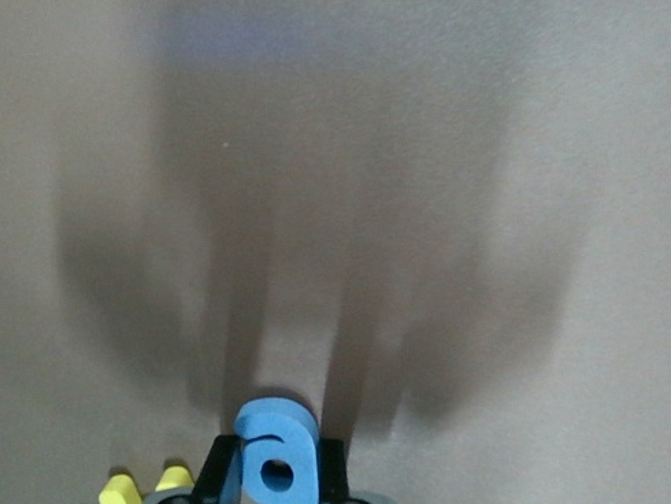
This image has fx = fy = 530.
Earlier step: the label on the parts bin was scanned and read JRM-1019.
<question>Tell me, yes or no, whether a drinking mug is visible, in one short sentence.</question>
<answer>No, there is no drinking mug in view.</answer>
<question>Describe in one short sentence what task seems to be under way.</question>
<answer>The gripper seems to be picking up or moving a blue letter- or number-shaped piece.</answer>
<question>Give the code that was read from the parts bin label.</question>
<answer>JRM-1019</answer>
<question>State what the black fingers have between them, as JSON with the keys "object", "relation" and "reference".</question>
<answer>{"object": "blue curved piece", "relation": "between", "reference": "black gripper fingers"}</answer>
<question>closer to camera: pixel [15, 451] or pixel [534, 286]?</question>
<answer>Pixel [534, 286].</answer>
